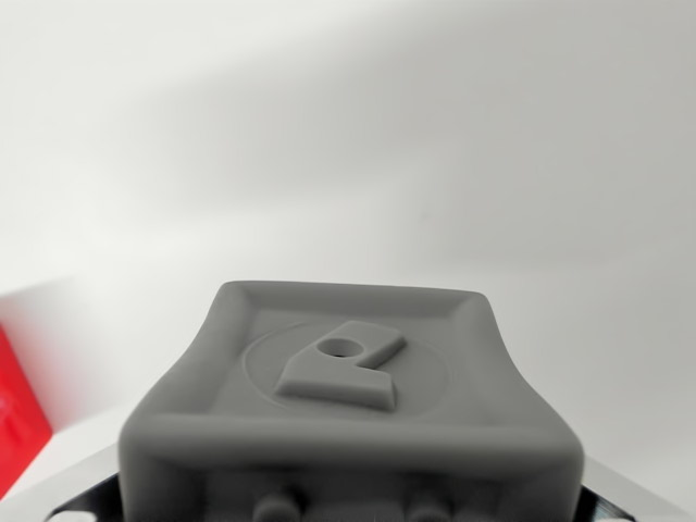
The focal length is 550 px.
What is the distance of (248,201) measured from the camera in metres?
0.196

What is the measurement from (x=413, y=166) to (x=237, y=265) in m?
0.073

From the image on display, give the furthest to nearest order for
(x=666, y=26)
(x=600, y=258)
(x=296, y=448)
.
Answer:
(x=600, y=258)
(x=666, y=26)
(x=296, y=448)

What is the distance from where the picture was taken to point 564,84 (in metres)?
0.184

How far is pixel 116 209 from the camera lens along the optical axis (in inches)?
7.76

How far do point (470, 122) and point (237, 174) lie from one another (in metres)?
0.082

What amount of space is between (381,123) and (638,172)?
9.1cm

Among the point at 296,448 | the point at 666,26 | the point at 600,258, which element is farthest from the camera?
the point at 600,258

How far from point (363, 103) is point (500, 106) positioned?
46 millimetres

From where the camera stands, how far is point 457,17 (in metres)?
0.179

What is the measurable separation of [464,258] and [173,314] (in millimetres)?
111

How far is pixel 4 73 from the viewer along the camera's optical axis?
18.4cm

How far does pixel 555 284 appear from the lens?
0.672 feet

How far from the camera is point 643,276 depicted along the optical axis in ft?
0.669

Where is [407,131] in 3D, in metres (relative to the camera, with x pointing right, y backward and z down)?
(0.017, -0.189, -0.045)

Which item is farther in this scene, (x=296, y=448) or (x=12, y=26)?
(x=12, y=26)

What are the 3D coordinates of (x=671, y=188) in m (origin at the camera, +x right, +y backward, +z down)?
(0.110, -0.194, -0.026)

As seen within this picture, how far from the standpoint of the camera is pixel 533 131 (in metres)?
0.189

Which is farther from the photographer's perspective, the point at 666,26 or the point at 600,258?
the point at 600,258

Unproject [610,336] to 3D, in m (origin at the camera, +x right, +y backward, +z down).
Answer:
(0.097, -0.211, 0.028)

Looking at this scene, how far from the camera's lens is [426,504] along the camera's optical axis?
0.232ft

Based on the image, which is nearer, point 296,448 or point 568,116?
point 296,448

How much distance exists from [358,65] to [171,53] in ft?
0.202
